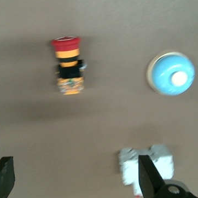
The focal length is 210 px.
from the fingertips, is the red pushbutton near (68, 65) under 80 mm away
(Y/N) N
